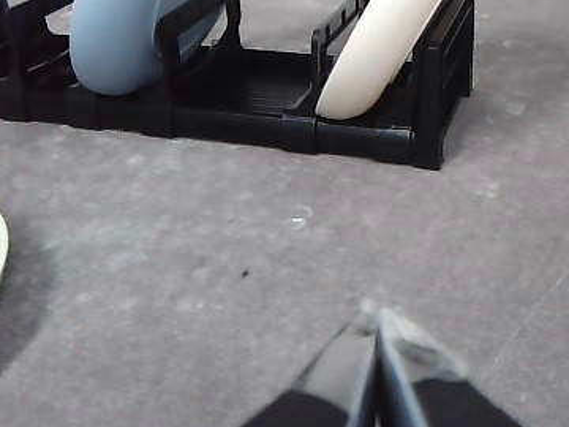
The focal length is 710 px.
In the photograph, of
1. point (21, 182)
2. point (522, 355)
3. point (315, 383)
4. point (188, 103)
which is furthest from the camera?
point (188, 103)

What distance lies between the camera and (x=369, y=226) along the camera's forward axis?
1.240 ft

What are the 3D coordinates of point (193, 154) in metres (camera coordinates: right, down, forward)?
(-0.057, -0.038, 0.464)

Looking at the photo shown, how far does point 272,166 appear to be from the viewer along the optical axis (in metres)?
0.441

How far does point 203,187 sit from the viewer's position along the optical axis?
1.401ft

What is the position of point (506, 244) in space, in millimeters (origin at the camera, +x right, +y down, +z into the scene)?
(112, 16, 352)

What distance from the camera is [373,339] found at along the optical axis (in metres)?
0.115

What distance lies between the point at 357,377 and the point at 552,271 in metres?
0.257

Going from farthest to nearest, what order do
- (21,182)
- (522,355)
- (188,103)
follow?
(188,103), (21,182), (522,355)

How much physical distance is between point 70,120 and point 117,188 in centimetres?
9.9

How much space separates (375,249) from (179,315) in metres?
0.101

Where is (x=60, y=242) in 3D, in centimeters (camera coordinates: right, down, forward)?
(-11.6, 1.5, 39.6)

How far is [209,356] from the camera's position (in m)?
0.312

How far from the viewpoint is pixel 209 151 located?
0.464m

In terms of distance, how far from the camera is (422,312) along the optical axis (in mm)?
319

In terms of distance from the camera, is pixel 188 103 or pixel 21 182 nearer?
pixel 21 182

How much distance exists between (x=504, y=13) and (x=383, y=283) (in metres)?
0.394

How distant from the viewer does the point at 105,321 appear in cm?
33.9

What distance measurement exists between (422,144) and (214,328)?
6.69 inches

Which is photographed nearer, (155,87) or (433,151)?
(433,151)

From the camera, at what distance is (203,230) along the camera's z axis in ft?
1.283

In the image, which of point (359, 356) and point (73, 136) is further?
point (73, 136)

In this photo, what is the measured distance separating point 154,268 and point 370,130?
0.492 feet
